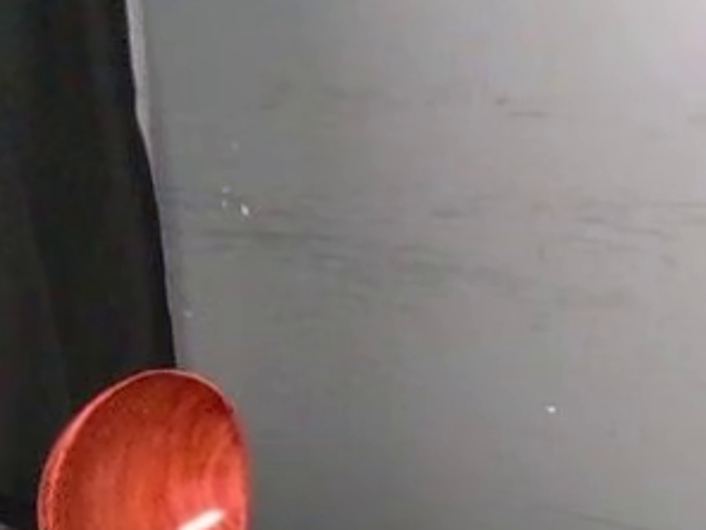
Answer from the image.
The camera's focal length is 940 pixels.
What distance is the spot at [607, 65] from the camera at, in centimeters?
About 68.8 centimeters
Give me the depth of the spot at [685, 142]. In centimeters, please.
About 66.4 centimeters
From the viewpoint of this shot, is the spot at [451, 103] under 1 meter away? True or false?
True
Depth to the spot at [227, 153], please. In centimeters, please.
About 91.6 centimeters
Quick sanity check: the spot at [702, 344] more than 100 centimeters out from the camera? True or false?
False
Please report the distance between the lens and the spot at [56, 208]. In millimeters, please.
About 932 millimeters
